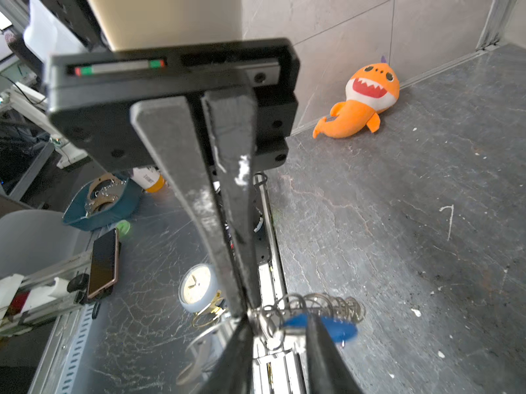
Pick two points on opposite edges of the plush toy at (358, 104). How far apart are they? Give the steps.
Actual size ~ 10.3 cm
Opposite edges: (346, 95), (380, 120)
Size in pixels = sqrt((380 - 346)**2 + (120 - 95)**2) = 42 px
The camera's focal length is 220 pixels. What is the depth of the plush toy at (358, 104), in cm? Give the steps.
Distance from the camera = focal length * actual size / size in pixels = 220 * 10.3 / 42 = 54.0 cm
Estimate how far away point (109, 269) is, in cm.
54.7
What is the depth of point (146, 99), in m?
0.078
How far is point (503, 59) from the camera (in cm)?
54.9
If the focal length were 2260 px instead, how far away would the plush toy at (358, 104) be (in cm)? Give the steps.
Distance from the camera = focal length * actual size / size in pixels = 2260 * 10.3 / 42 = 554.2 cm
